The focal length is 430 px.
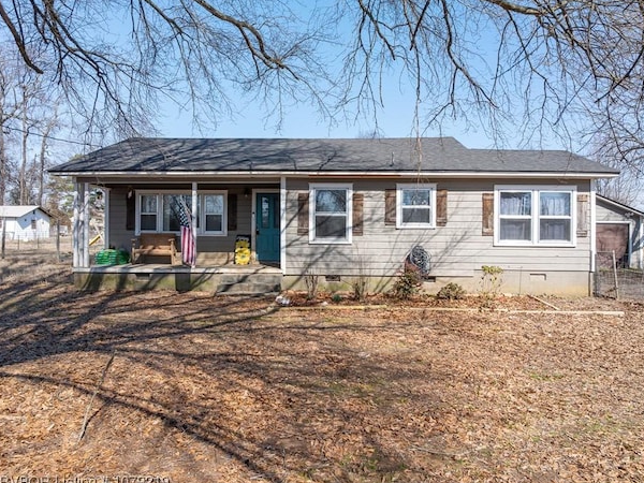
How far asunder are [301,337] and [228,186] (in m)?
6.74

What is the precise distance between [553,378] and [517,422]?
155cm

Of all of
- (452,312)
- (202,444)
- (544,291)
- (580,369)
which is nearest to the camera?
(202,444)

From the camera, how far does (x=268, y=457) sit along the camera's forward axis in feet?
10.5

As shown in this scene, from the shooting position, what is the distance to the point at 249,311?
28.8 feet

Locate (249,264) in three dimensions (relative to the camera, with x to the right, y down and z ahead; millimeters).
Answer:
(-2023, 643, 11989)

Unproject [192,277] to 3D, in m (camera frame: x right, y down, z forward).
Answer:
(-3.28, 0.91, 10.90)

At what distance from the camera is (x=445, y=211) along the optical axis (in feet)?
35.1

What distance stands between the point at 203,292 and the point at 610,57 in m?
9.52

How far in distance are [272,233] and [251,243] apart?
0.65 meters

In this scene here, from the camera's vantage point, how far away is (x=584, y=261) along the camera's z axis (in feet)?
35.0

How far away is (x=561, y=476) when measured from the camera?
299 centimetres

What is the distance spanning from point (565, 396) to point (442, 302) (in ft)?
17.7

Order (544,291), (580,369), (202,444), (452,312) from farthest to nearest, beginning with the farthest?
(544,291), (452,312), (580,369), (202,444)

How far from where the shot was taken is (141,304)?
30.9 ft

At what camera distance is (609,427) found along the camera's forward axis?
374cm

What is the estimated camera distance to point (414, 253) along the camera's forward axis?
1056 cm

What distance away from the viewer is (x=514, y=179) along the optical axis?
10610 millimetres

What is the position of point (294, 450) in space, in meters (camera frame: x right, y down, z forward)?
(-0.21, 1.60, 3.31)

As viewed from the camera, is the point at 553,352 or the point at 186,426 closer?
the point at 186,426

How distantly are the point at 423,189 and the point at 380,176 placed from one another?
120cm

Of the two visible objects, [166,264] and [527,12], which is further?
[166,264]
